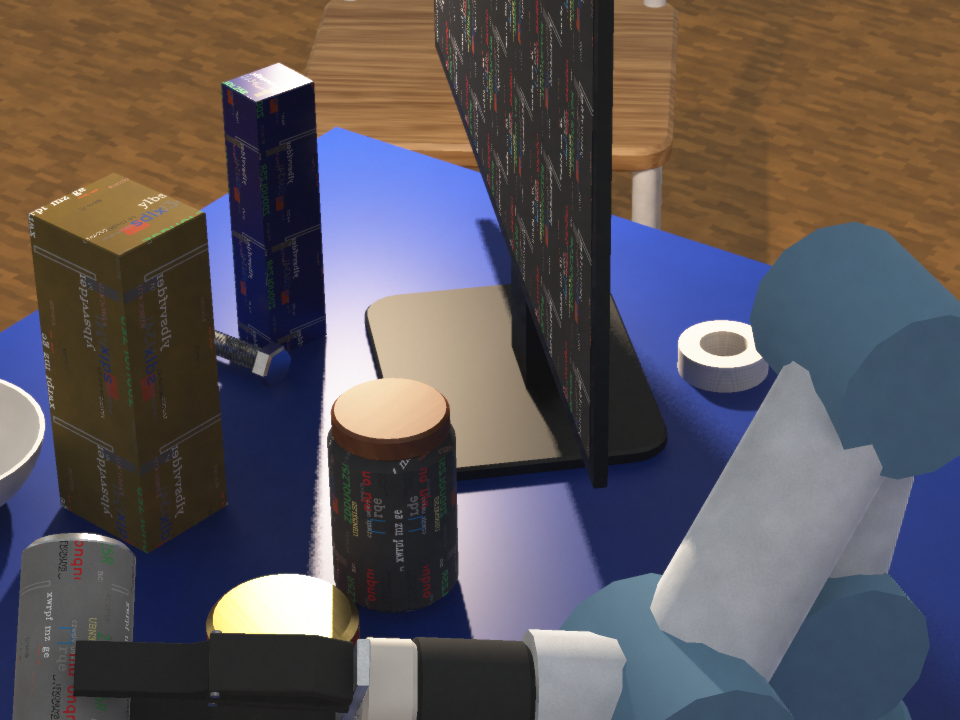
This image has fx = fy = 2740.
How long would a straight line from the jar at column 393, row 495 to the monitor at column 557, row 247 be? Report lengths in centimeters.
17
distance camera the spot at pixel column 233, row 326
Report lengths in centimeters.
185
how far away is the box at column 275, row 206 from the spot at pixel column 505, row 394
Report lengths in centimeters.
19
Is it the box at column 275, row 206 or the jar at column 393, row 495 that's farther from the camera?
box
Say the depth of the spot at pixel column 256, row 54. Report lengths in centimeters.
436
Can you tell if the monitor at column 557, row 247 is closer to the camera than the spot at pixel column 630, row 209? Reply YES or NO.
YES
Depth to the spot at pixel column 24, row 587, please. Report lengths in centimeters.
126
